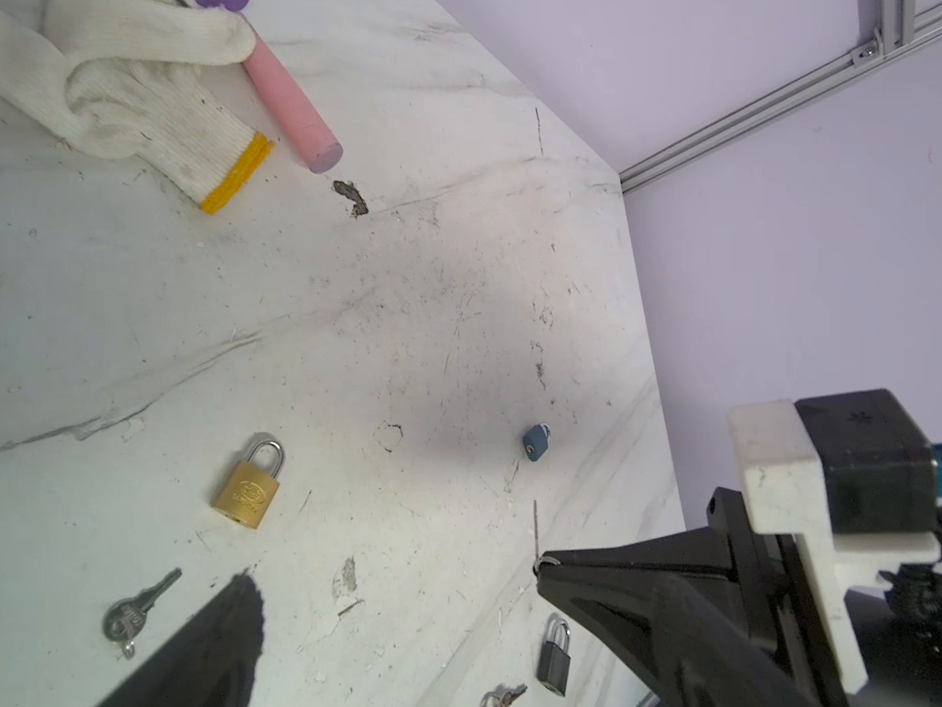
> If the arm picks up objects in order from the right of the image to the left, which does it grab first, the loose key at x=132, y=614 or the blue padlock at x=534, y=441? Return JSON.
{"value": "the blue padlock"}
> Would the loose key at x=132, y=614 be in the half of this photo touching the neighbouring image if the neighbour went on the right? Return JSON.
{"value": "no"}
> Applying a synthetic depth-of-field filter focused right near the lens, which would lose less detail, the blue padlock at x=534, y=441 or the loose key at x=132, y=614? Return JSON.
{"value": "the loose key"}
